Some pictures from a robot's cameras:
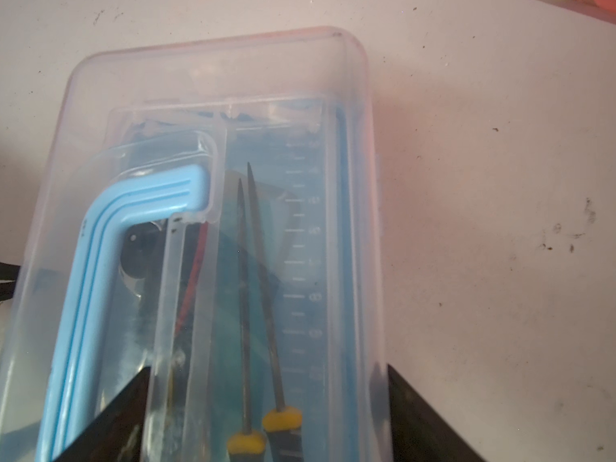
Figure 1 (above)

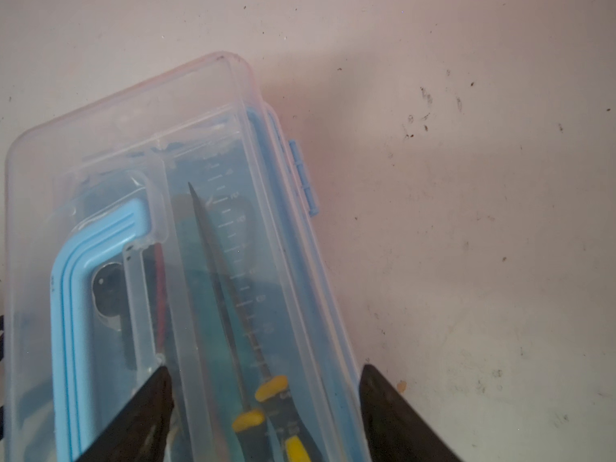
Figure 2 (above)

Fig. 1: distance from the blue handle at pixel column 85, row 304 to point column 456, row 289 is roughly twenty-two centimetres
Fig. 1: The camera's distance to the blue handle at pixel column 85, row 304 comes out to nine centimetres.
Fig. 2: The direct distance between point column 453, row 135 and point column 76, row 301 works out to twenty-nine centimetres.
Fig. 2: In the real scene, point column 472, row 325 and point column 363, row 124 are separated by seventeen centimetres, point to point.
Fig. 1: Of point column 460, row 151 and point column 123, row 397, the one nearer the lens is point column 123, row 397.
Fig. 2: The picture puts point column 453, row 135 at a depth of twenty-five centimetres.
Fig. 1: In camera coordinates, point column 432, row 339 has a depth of twenty-one centimetres.
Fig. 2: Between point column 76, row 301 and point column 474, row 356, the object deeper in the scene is point column 474, row 356.
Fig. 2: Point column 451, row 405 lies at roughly twenty-one centimetres from the camera.
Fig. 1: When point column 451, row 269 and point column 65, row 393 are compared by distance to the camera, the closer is point column 65, row 393.
